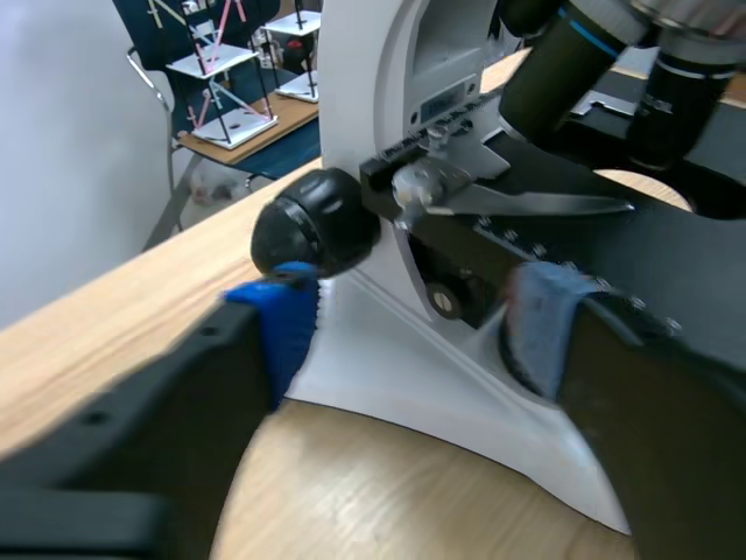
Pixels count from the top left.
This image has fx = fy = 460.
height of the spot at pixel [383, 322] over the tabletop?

The spot at pixel [383, 322] is 6.7 cm above the tabletop.

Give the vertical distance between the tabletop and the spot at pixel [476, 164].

Relative to the tabletop, the height of the spot at pixel [476, 164] is 18.5 cm.

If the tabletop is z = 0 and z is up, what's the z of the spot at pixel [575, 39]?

Relative to the tabletop, the height of the spot at pixel [575, 39] is 23.0 cm.

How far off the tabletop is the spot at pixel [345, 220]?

The spot at pixel [345, 220] is 13.9 cm above the tabletop.

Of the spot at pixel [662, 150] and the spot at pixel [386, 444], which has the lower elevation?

Of the spot at pixel [662, 150] and the spot at pixel [386, 444], the spot at pixel [386, 444] is lower.

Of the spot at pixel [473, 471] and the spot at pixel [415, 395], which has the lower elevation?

The one that's lower is the spot at pixel [473, 471].

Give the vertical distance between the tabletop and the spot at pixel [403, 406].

Relative to the tabletop, the height of the spot at pixel [403, 406] is 4.3 cm.

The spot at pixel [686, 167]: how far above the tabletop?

The spot at pixel [686, 167] is 18.2 cm above the tabletop.

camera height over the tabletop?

The lens's height over the tabletop is 28.0 cm.

